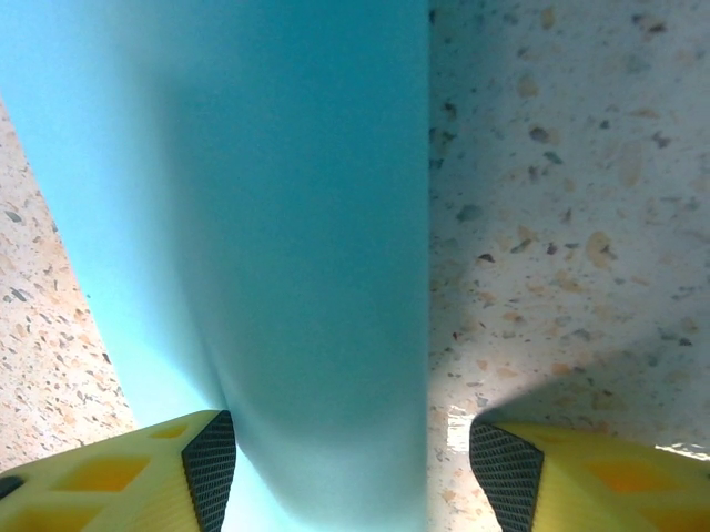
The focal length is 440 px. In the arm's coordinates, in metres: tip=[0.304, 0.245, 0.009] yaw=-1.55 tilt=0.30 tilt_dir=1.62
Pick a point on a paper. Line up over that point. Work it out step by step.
Paper: at (277, 222)
Spot straight below the gripper: (368, 418)
Error right in the picture ≈ -0.017 m
Error up in the picture ≈ 0.044 m
Picture right, in the arm's axes = (cos(yaw), sin(yaw)) = (cos(-1.55), sin(-1.55)) = (0.021, -1.000)
Picture up, in the arm's axes = (-sin(yaw), cos(yaw)) = (1.000, 0.021)
Move = error right × picture right + error up × picture up = -0.017 × (0.021, -1.000) + 0.044 × (1.000, 0.021) = (0.044, 0.018) m
Goal = tip + move = (0.304, 0.245) + (0.044, 0.018) = (0.348, 0.263) m
Distance to move = √(0.044² + 0.018²) = 0.048 m
Already lined up (within 0.02 m)? 0.048 ≥ 0.02, so no
